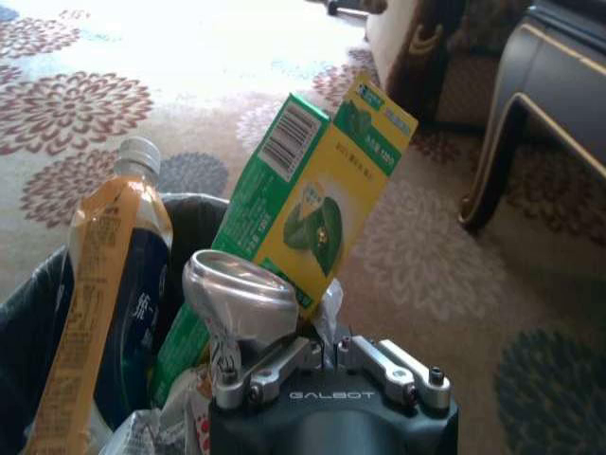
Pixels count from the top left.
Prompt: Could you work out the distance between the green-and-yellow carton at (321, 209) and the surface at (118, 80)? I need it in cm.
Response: 150.4

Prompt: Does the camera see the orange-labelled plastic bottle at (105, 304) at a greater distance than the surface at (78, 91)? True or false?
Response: False.

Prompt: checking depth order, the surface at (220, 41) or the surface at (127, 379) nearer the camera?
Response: surface at (127, 379)

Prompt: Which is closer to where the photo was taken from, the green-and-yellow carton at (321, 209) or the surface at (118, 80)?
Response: green-and-yellow carton at (321, 209)

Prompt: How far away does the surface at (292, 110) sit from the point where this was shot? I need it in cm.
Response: 18.3

